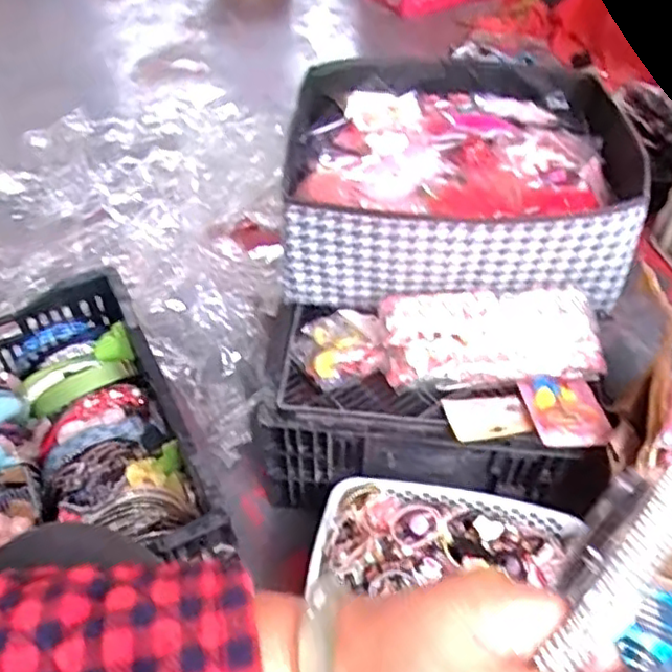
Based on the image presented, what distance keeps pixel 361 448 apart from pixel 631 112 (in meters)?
1.078

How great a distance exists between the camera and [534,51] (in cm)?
182.5

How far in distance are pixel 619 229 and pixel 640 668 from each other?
0.574 meters

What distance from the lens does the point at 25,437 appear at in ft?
2.606

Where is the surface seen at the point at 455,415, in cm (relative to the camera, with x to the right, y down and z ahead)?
(13.1, 8.6, 74.6)

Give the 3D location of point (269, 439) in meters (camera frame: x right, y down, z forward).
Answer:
(-0.077, 0.120, 0.792)

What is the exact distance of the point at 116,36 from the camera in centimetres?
171.0

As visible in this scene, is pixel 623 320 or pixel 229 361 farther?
pixel 623 320

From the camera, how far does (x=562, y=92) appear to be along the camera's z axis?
0.931 metres

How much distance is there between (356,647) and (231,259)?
941mm

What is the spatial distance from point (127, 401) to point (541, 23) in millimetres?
1705

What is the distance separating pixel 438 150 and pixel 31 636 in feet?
2.306

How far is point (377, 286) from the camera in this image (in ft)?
2.664

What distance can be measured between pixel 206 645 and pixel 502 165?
651mm

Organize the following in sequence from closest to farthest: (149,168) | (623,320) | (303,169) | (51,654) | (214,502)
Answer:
(51,654) → (214,502) → (303,169) → (623,320) → (149,168)

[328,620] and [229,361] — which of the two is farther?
[229,361]

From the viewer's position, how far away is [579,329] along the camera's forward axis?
0.732 meters

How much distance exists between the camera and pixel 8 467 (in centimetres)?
71.6

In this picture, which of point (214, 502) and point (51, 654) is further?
point (214, 502)

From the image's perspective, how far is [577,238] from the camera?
28.56 inches

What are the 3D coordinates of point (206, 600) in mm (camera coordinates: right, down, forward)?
(-49, 101, 261)

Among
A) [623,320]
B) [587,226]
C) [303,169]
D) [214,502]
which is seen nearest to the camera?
[214,502]

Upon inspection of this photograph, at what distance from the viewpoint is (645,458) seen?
0.632 m
